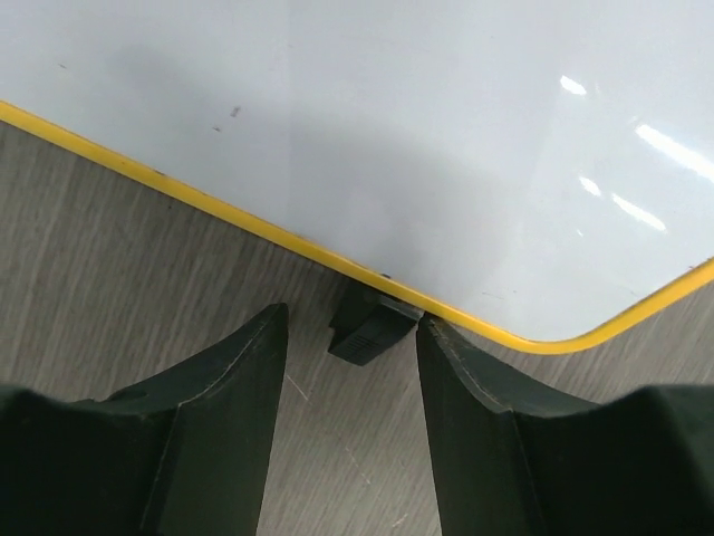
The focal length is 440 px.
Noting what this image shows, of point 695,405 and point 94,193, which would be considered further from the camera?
point 94,193

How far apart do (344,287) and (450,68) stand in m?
0.077

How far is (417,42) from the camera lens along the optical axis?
0.407 feet

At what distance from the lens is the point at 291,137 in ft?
0.429

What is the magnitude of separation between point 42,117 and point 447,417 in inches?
5.53

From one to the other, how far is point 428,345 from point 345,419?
0.061m

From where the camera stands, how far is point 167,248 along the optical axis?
0.143m

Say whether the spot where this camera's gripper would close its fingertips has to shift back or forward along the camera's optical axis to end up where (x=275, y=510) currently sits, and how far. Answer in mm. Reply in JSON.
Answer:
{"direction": "forward", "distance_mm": 19}

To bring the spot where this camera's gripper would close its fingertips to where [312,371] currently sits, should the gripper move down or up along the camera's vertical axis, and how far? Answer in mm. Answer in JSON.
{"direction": "down", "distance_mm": 20}

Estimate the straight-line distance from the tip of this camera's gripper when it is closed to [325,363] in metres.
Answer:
0.021

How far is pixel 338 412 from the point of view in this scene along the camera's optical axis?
0.163m

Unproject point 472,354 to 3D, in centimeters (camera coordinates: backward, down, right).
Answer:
(-10.1, 2.0, 2.6)

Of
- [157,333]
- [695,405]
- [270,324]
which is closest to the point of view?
[695,405]

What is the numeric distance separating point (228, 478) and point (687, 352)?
0.188 m

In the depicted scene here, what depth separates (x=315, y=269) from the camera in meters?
0.151

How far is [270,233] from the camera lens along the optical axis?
13.7cm

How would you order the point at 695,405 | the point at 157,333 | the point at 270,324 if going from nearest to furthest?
the point at 695,405, the point at 270,324, the point at 157,333

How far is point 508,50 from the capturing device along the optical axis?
127mm

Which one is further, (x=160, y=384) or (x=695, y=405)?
(x=160, y=384)

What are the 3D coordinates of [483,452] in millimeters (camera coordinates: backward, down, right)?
(-70, 30, 20)

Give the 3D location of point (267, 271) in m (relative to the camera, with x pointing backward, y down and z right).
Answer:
(-0.149, 0.001, -0.031)

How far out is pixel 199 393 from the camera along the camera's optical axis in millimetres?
76

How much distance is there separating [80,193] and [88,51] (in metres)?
0.042

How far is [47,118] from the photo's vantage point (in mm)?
128

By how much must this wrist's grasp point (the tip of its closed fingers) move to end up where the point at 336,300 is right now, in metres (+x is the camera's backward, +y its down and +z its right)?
(-0.005, -0.006, -0.005)

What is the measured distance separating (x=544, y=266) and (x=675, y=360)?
0.082m

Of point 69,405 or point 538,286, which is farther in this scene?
point 538,286
